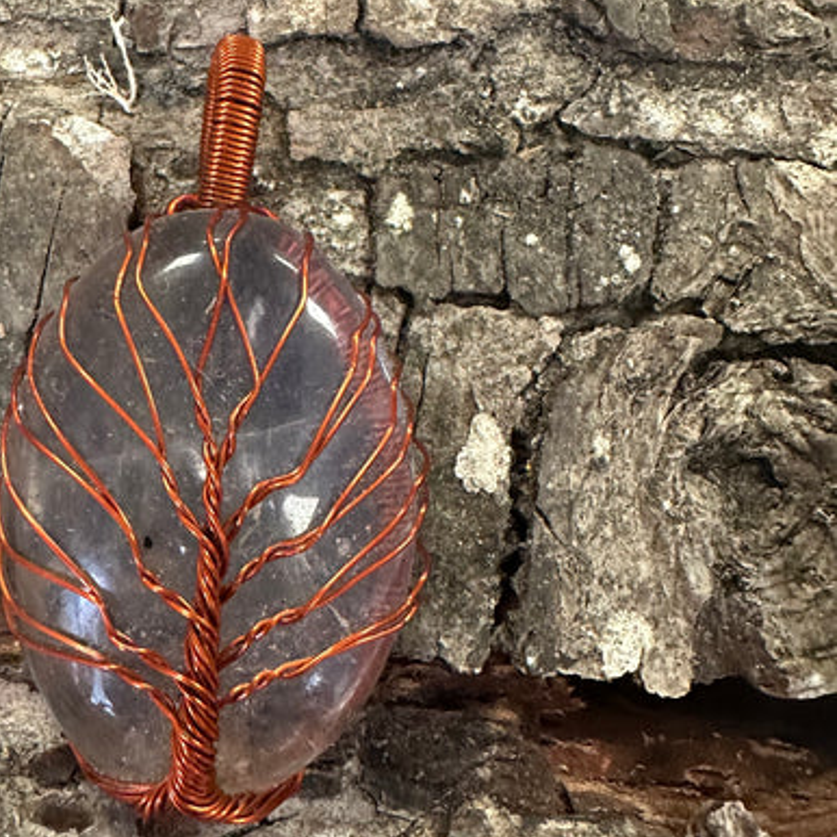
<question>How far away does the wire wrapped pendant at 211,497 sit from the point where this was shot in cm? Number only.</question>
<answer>12.0</answer>
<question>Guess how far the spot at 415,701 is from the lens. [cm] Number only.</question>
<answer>14.2</answer>
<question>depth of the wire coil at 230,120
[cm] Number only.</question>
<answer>13.3</answer>
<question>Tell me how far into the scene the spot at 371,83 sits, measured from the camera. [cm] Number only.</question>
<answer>14.9</answer>
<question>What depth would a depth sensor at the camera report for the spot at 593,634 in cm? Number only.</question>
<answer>13.8</answer>
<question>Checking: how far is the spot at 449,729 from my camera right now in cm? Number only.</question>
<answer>14.1</answer>
